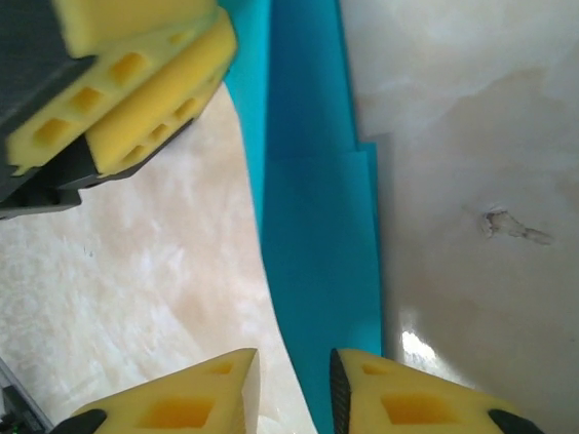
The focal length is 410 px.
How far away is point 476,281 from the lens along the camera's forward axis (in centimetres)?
8.8

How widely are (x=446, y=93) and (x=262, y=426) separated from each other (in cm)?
12.8

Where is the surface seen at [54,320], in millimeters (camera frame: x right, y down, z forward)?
(-185, 82, 318)

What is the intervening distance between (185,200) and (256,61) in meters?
0.07

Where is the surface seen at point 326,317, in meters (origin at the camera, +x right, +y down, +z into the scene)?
(0.011, 0.029, 0.117)

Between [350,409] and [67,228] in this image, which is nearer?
[350,409]

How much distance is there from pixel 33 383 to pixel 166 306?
0.31 m

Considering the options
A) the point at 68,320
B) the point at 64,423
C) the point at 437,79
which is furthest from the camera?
the point at 68,320

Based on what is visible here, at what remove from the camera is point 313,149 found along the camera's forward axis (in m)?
0.11

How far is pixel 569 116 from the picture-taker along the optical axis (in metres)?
0.07

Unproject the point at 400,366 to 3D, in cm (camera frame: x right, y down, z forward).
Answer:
(2.2, 2.9, 7.8)

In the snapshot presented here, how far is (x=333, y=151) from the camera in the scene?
10.8 centimetres

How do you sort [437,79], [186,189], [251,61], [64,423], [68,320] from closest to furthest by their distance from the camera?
[64,423] < [437,79] < [251,61] < [186,189] < [68,320]

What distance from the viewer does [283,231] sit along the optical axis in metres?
0.12

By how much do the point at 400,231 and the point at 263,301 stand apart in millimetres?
60

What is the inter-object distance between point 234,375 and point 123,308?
168 mm

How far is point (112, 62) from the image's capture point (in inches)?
3.37

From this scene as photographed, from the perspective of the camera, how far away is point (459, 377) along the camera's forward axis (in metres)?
0.09

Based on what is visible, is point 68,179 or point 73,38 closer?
point 73,38

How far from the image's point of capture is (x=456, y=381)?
95 millimetres

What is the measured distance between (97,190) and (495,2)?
21.1 centimetres

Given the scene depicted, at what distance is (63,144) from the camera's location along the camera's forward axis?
100mm

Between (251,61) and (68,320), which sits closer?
(251,61)
